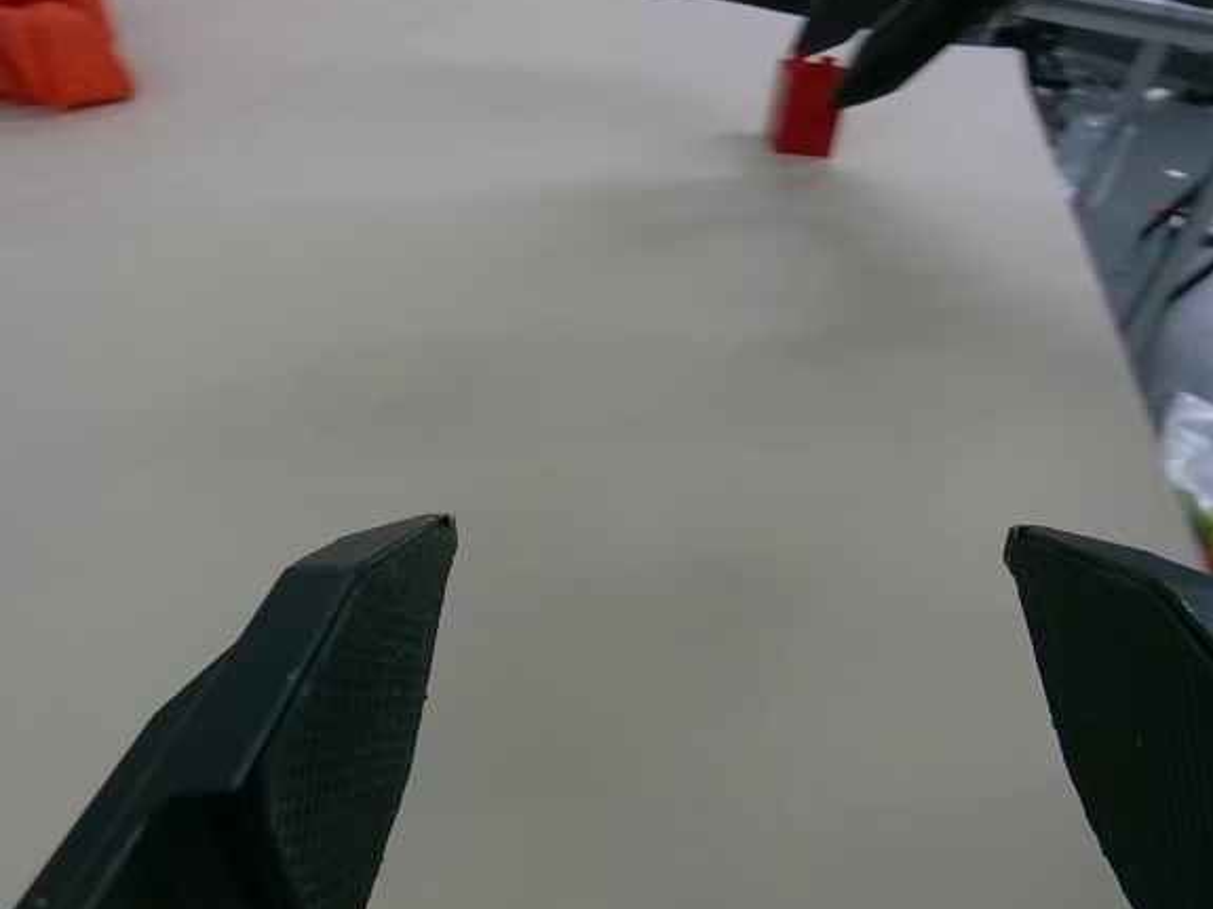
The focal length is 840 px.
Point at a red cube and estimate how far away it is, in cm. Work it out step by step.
Location: (802, 106)
Edges: (800, 154), (810, 60)
Size in pixels = sqrt((810 - 800)**2 + (154 - 60)**2) = 95 px
Physical size ~ 4.5 cm
Depth = focal length * physical size / size in pixels = 840 * 4.5 / 95 = 39.8 cm
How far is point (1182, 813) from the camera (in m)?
0.069
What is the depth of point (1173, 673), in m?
0.070
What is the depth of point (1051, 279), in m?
0.360
